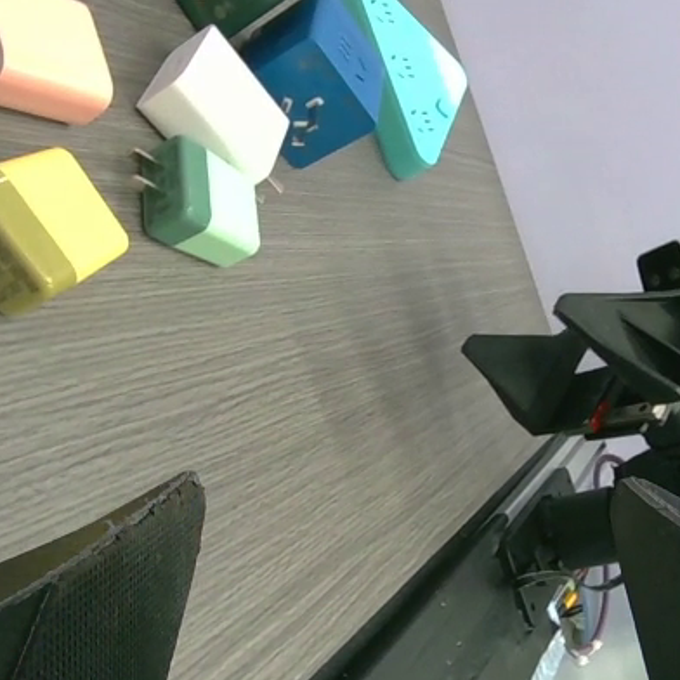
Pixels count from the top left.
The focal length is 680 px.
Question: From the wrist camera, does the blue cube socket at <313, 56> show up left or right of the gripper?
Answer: Left

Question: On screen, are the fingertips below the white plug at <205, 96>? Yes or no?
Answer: Yes

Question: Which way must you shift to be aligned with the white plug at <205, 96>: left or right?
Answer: Left

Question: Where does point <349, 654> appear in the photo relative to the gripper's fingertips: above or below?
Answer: Below

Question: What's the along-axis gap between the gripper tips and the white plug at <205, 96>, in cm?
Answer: 20.7 cm

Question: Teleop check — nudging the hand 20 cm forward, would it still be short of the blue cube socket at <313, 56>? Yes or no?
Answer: Yes

